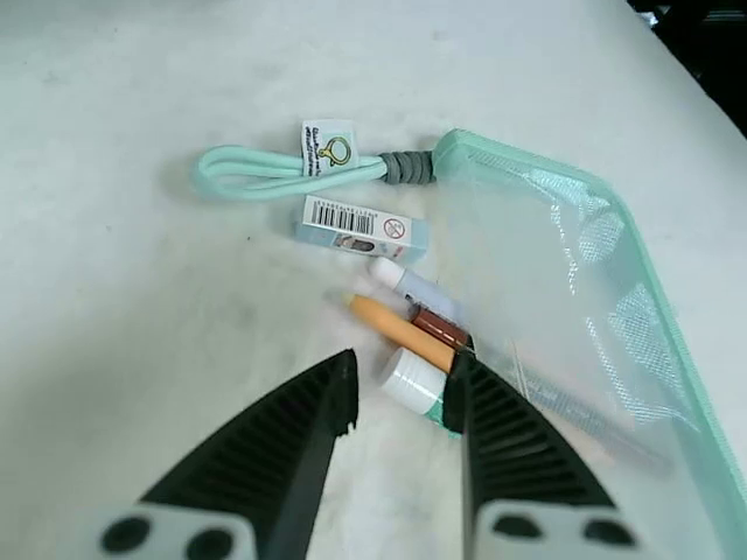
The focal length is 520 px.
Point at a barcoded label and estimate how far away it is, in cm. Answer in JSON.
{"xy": [360, 228], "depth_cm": 22.6}
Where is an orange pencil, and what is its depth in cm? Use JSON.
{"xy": [391, 326], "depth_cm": 21.8}
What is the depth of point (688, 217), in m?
0.34
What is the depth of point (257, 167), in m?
0.23
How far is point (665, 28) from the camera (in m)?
0.56
